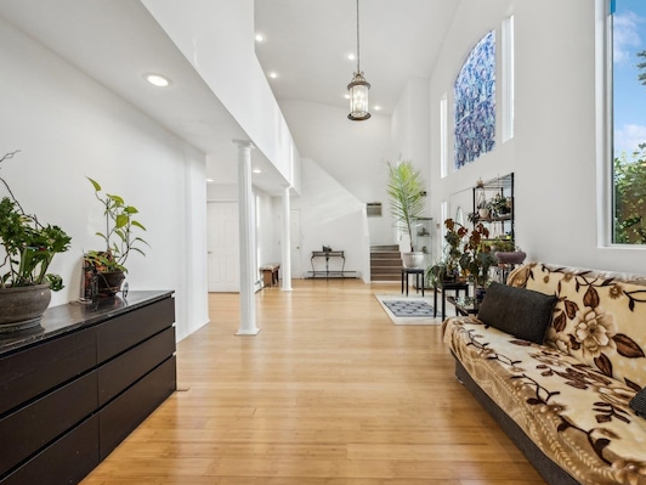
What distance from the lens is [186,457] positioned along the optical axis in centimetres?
177

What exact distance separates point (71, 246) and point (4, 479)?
1413 millimetres

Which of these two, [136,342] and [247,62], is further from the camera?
[247,62]

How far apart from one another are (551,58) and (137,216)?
155 inches

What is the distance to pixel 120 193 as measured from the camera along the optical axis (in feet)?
9.07

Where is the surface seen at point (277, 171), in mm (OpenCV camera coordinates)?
(-858, -1331, 6078)

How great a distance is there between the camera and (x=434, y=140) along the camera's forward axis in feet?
22.4

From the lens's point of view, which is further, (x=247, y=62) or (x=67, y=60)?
(x=247, y=62)

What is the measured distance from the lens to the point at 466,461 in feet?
5.51

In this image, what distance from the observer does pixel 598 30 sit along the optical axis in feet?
7.35

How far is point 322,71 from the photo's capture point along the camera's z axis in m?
8.05

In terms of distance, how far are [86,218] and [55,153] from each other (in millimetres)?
478

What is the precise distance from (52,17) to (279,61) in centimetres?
689

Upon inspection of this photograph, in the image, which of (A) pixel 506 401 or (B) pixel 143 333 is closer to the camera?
(A) pixel 506 401

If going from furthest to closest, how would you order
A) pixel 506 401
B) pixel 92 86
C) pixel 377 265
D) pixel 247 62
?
pixel 377 265 → pixel 247 62 → pixel 92 86 → pixel 506 401

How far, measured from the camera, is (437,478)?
5.15ft

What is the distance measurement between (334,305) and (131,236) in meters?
3.48

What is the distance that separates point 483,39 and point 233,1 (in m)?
3.61

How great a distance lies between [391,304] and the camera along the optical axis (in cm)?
545

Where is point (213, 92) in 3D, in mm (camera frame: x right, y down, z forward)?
(-885, -1205, 2600)

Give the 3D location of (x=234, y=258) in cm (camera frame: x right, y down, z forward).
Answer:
(-191, 35, 700)

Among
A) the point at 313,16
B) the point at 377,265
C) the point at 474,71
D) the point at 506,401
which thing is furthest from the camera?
the point at 377,265

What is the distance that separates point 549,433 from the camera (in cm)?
134
